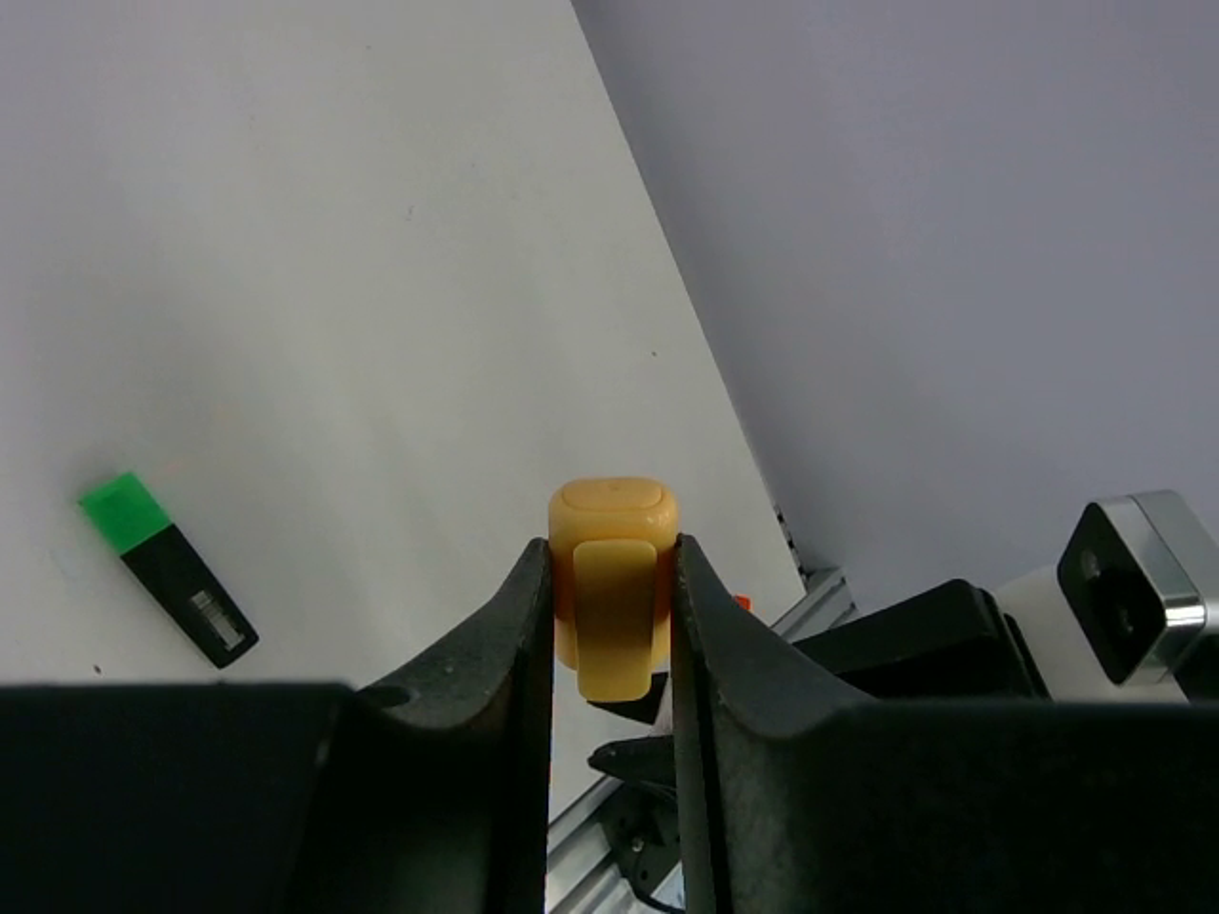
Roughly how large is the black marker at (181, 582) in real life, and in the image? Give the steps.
Actual size ≈ 10.4 cm
Endpoints: (103, 485), (240, 656)
Size in pixels = √((240 - 103)² + (656 - 485)²) = 219 px
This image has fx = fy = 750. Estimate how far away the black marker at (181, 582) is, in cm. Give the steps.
Distance from the camera = focal length × actual size / size in pixels = 750 × 10.4 / 219 = 35.6 cm
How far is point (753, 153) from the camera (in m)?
0.73
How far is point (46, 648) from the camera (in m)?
0.33
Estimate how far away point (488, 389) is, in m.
0.54
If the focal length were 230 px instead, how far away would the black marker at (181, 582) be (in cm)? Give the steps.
Distance from the camera = focal length × actual size / size in pixels = 230 × 10.4 / 219 = 10.9 cm
